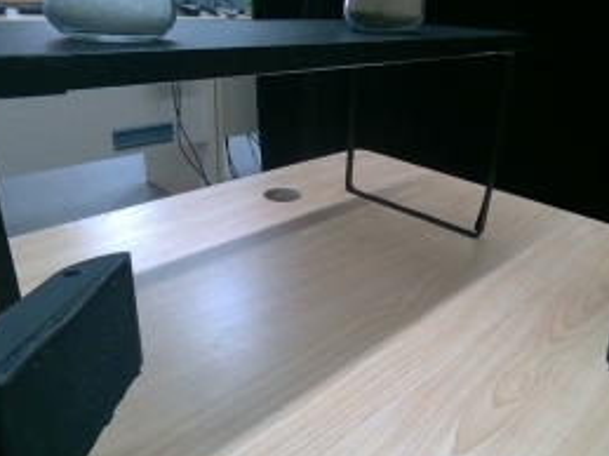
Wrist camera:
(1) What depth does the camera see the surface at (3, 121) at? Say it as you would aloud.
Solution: one hundred fifty-two centimetres
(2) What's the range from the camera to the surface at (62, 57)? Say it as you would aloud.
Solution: twenty-five centimetres
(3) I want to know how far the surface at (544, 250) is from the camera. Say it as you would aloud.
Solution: sixty-six centimetres
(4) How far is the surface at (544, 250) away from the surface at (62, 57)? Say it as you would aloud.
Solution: sixty-one centimetres
